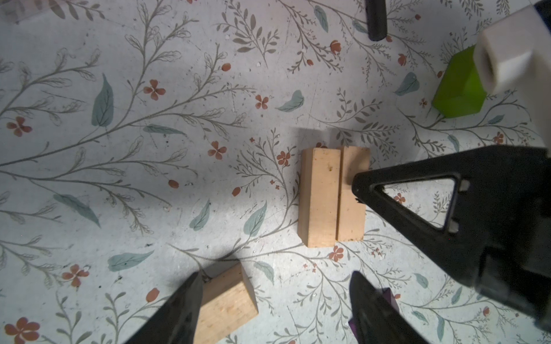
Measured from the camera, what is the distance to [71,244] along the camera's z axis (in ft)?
0.466

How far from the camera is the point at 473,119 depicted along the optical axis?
23.2cm

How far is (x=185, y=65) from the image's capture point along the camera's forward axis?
0.155 m

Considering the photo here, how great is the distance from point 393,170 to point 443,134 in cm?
14.9

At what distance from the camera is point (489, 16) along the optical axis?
0.231 metres

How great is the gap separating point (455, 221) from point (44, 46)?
0.277 meters

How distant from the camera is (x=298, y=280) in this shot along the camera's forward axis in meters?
0.186

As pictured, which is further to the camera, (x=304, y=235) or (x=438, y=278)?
(x=438, y=278)

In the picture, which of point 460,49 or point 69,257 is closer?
point 69,257

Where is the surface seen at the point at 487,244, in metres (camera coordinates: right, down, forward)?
(0.101, 0.033, 0.093)

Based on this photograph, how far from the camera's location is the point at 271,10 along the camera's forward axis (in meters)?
0.169

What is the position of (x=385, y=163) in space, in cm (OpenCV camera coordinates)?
(11.5, -0.8, 20.4)

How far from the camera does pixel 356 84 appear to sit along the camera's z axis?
19.2 centimetres

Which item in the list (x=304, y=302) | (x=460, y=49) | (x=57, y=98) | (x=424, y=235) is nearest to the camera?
(x=424, y=235)

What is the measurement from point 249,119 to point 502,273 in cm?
17.2

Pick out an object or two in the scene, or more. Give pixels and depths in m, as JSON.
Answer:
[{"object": "loose block", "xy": [231, 298], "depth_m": 0.143}]

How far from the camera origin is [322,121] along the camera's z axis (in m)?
0.185

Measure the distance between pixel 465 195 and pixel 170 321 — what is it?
14.4 cm
